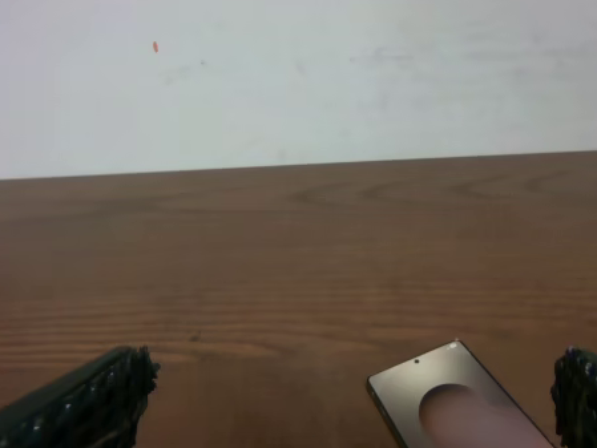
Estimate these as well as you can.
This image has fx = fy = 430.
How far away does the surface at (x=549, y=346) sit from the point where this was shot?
Depth: 29.7 cm.
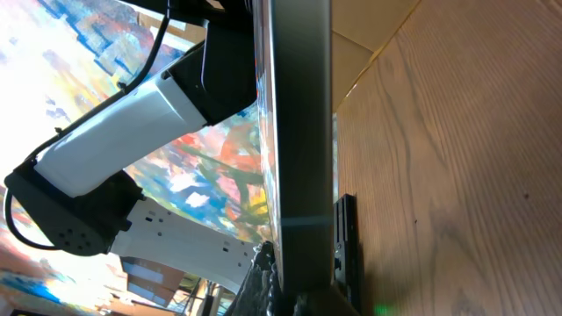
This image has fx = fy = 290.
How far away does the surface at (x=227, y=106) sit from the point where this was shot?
Depth: 22.6 cm.
